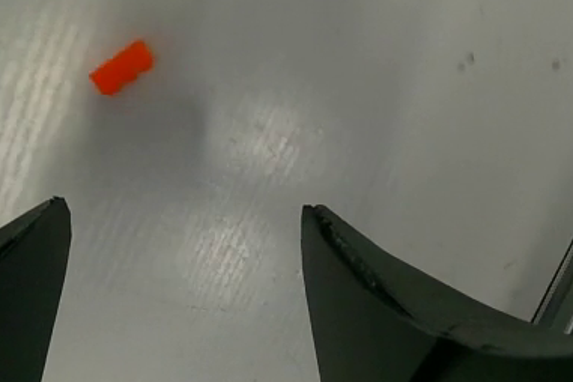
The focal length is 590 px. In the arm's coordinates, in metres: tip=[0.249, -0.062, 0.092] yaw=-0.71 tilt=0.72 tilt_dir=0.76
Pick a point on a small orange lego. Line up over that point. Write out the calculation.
Small orange lego: at (134, 60)
Spot straight below the gripper: (175, 153)
Offset right in the image ~ -0.016 m
Offset up in the image ~ 0.037 m
Image right, in the arm's axes = (cos(yaw), sin(yaw)) = (cos(-0.71), sin(-0.71)) = (0.758, -0.652)
Image up, in the arm's axes = (-sin(yaw), cos(yaw)) = (0.652, 0.758)
Move = offset right * image right + offset up * image up = -0.016 * (0.758, -0.652) + 0.037 * (0.652, 0.758) = (0.012, 0.038) m
Goal = tip + move = (0.249, -0.062) + (0.012, 0.038) = (0.261, -0.024) m
Length of the move = sqrt(0.012**2 + 0.038**2) = 0.040 m
Lined up before the move (within 0.02 m)? 0.040 >= 0.02, so no
